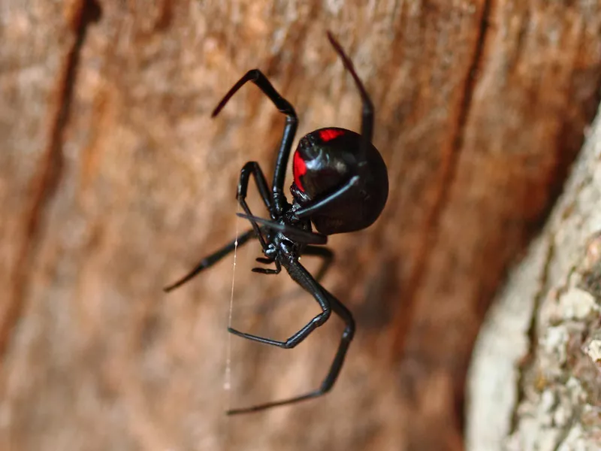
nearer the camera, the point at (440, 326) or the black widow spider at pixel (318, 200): the black widow spider at pixel (318, 200)
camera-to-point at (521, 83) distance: 8.4 cm
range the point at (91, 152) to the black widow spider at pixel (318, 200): 3.0 cm
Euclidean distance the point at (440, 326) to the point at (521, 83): 3.2 cm
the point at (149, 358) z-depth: 10.7 cm
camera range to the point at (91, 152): 9.5 cm
